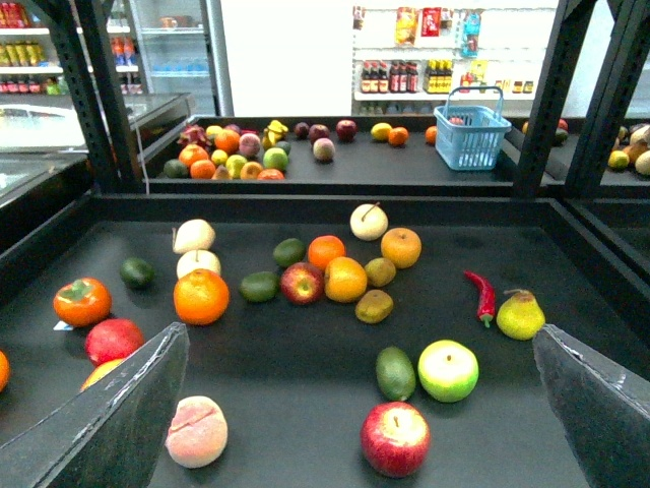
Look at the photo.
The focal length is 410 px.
- the red apple relative to gripper (cm; positive means right and up and forward): +7, -35, +22
